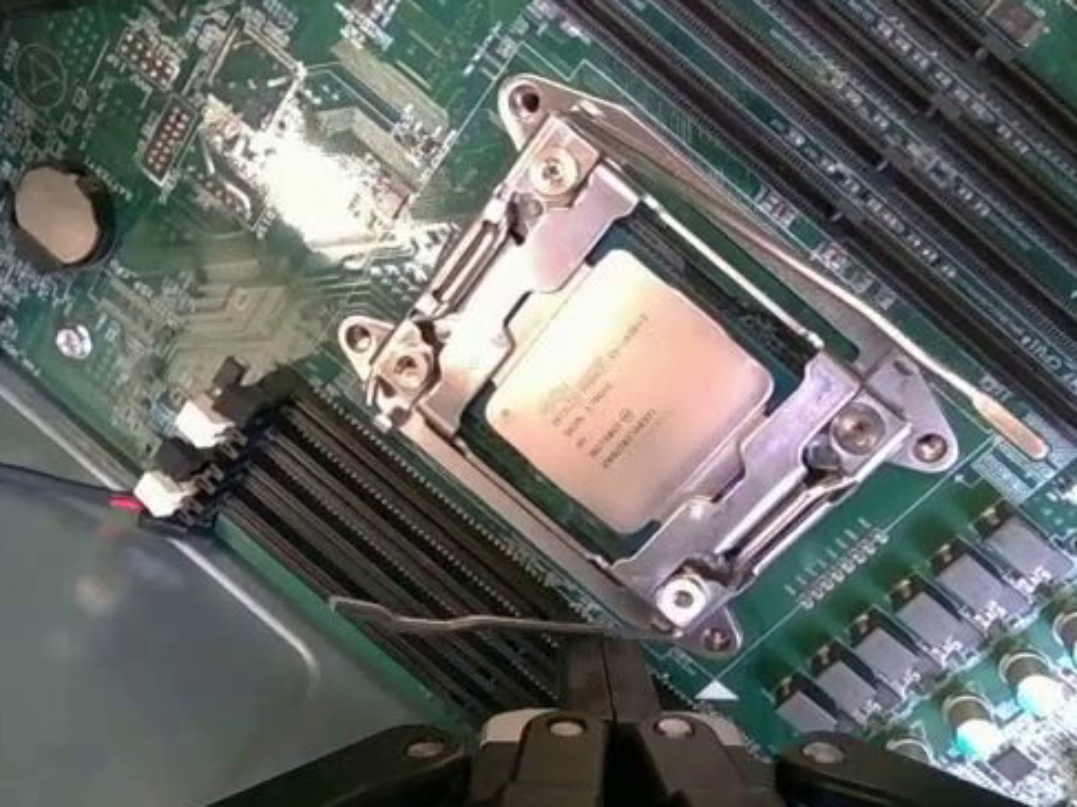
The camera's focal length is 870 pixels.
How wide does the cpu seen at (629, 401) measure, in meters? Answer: 0.038 m
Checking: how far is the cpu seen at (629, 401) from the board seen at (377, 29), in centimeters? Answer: Close to 8.3 cm.
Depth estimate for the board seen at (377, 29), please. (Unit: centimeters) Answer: Around 15.9 cm.
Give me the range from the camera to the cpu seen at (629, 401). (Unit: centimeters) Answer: Looks like 16.1 cm.
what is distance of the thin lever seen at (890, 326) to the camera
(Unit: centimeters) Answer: Estimated at 15.1 cm.
